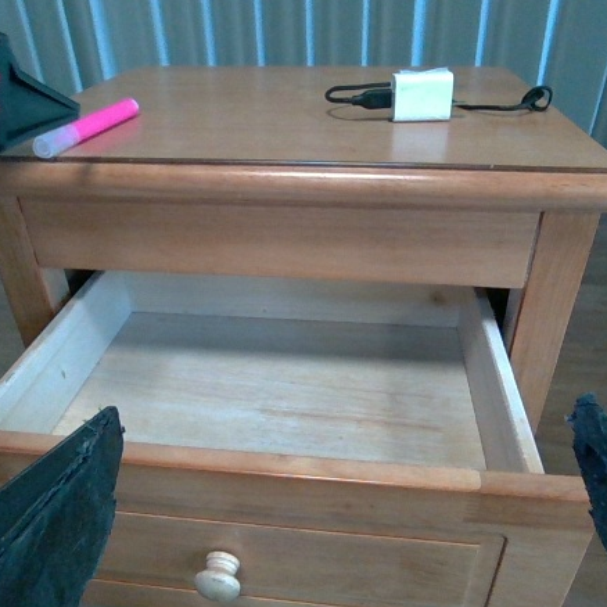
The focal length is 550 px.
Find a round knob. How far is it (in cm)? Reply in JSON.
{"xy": [216, 574], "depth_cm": 29.4}
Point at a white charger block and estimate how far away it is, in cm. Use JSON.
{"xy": [420, 94], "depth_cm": 45.1}
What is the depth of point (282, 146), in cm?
40.1
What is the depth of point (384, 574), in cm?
29.8
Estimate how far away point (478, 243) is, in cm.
38.0
